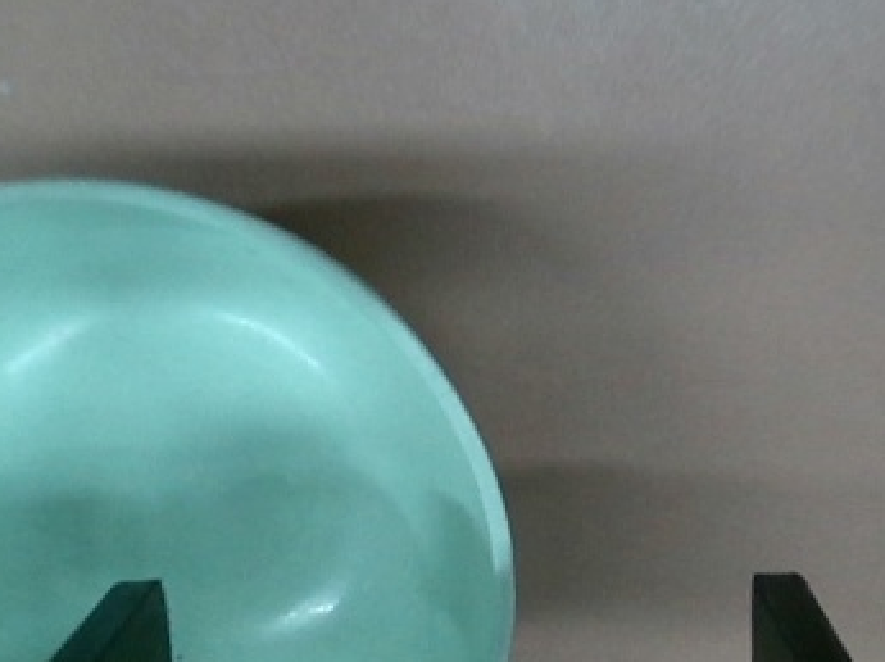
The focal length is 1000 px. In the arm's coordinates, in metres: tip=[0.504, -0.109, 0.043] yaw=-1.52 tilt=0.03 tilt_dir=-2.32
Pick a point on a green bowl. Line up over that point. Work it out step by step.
Green bowl: at (34, 396)
Going straight down, the gripper lands at: (464, 555)
Offset right in the image ≈ -0.086 m
Offset up in the image ≈ 0.024 m
Image right, in the arm's axes = (cos(yaw), sin(yaw)) = (cos(-1.52), sin(-1.52)) = (0.051, -0.999)
Image up, in the arm's axes = (-sin(yaw), cos(yaw)) = (0.999, 0.051)
Move = offset right · image right + offset up · image up = -0.086 · (0.051, -0.999) + 0.024 · (0.999, 0.051) = (0.020, 0.087) m
Target = tip + move = (0.504, -0.109) + (0.020, 0.087) = (0.524, -0.022) m
Length of the move = √(0.020² + 0.087²) = 0.089 m
Lined up to begin with (within 0.02 m)? 0.089 ≥ 0.02, so no
